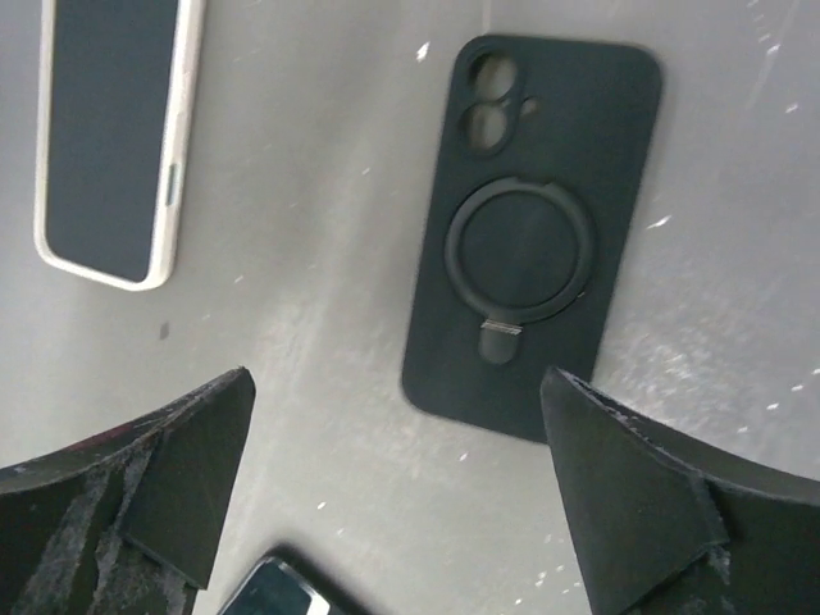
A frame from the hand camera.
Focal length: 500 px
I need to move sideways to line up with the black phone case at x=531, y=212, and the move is five centimetres right.
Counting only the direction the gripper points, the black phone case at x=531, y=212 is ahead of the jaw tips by seven centimetres.
